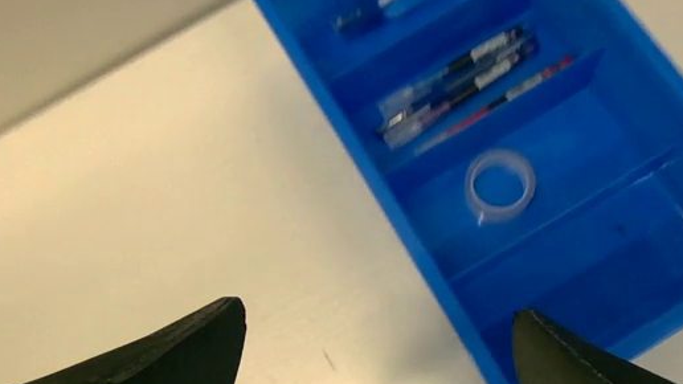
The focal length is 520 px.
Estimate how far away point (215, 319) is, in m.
0.130
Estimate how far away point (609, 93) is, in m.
0.374
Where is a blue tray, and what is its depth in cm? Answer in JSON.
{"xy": [653, 221], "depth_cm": 37.2}
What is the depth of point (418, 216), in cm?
39.2
